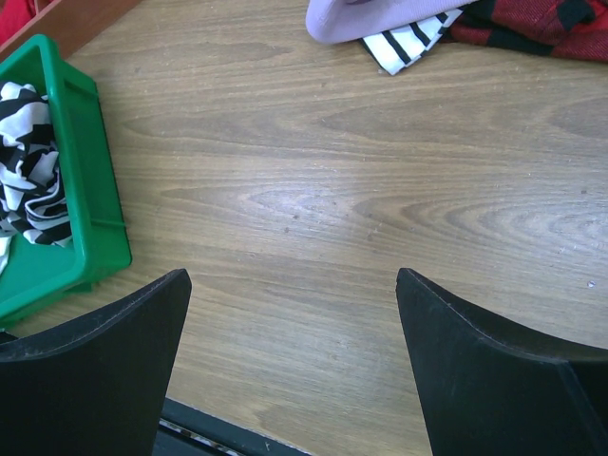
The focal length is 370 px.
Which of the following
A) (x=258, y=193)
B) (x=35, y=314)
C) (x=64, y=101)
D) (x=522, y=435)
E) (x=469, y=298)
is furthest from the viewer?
(x=35, y=314)

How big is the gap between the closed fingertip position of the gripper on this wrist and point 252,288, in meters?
0.16

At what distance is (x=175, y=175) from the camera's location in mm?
349

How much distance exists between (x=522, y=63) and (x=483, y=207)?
0.328ft

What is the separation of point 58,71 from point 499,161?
0.39m

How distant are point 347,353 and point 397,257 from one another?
3.10 inches

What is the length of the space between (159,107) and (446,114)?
269 millimetres

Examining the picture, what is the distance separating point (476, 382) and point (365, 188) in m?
0.21

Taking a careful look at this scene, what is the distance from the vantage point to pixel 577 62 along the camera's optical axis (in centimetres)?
23.3

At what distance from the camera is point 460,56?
26.1 cm

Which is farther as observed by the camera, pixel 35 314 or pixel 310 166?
pixel 35 314

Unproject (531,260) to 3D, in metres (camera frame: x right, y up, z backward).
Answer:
(0.141, -0.019, -0.232)

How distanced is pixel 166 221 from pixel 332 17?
22.3 cm

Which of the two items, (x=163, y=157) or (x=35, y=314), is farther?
(x=35, y=314)

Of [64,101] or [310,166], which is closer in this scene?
[310,166]

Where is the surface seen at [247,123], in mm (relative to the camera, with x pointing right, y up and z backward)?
(-51, 92, -324)

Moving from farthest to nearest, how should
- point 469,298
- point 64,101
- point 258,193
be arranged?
point 64,101 → point 258,193 → point 469,298

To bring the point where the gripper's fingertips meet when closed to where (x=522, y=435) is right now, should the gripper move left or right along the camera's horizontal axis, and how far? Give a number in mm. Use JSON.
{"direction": "right", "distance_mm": 44}

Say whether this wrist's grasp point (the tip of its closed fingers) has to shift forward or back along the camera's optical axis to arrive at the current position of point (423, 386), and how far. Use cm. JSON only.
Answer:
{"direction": "back", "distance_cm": 3.3}

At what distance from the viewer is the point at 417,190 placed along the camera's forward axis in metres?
0.26

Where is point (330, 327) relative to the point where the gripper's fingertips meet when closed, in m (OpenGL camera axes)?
(0.024, -0.053, -0.128)

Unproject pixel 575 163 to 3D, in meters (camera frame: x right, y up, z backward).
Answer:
(0.166, 0.041, -0.228)

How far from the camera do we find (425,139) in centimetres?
26.5

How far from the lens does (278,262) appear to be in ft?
0.98

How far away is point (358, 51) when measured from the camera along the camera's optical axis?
291 mm

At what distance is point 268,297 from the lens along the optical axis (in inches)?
11.78

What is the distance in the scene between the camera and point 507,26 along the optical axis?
0.23 m
